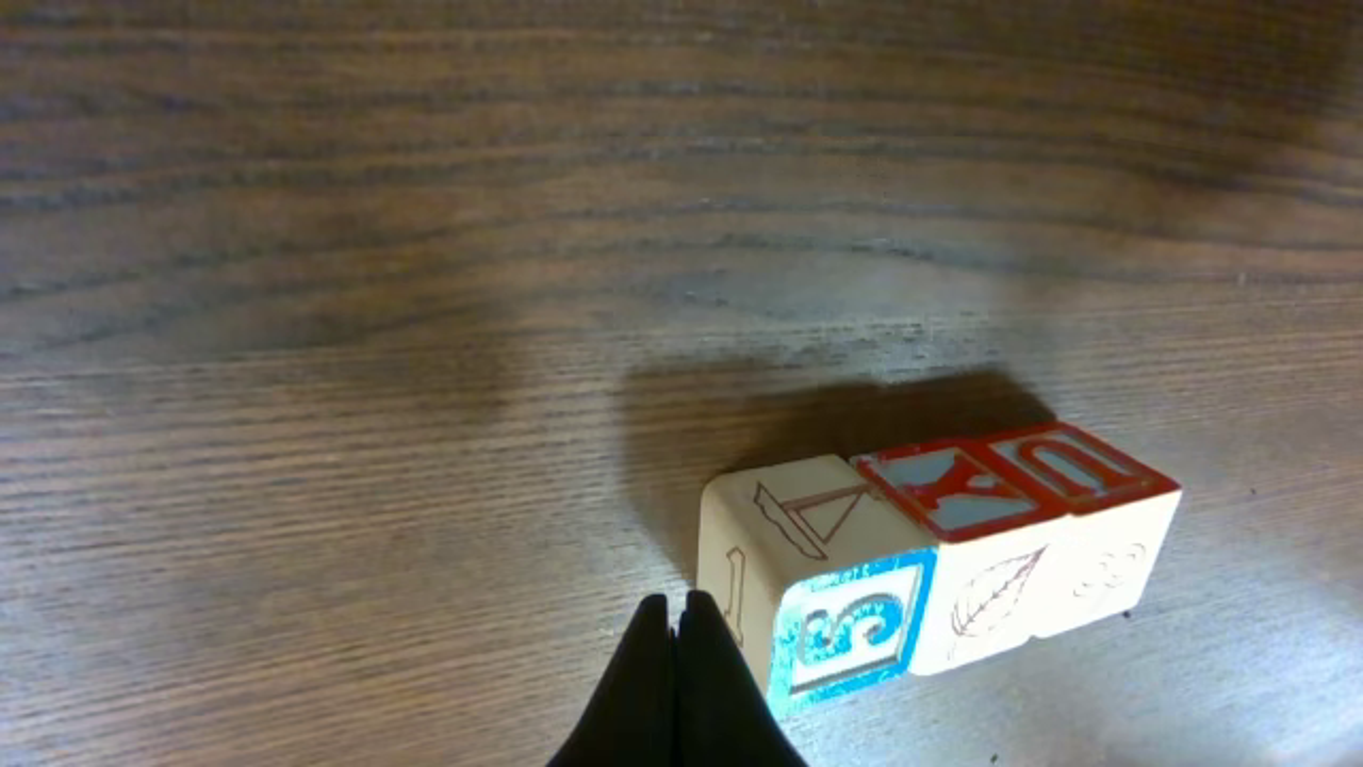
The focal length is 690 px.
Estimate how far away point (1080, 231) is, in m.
0.140
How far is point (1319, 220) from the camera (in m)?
0.168
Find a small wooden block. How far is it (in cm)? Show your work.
Location: (816, 557)
Opposite edges: (783, 465), (854, 686)
Span in the image = √((854 − 783)² + (686 − 465)²) = 232 px
Actual span ≈ 4.1 cm
Depth = focal length × actual span / span in the image = 690 × 4.1 / 232 = 12.2 cm
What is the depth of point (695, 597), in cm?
9.2
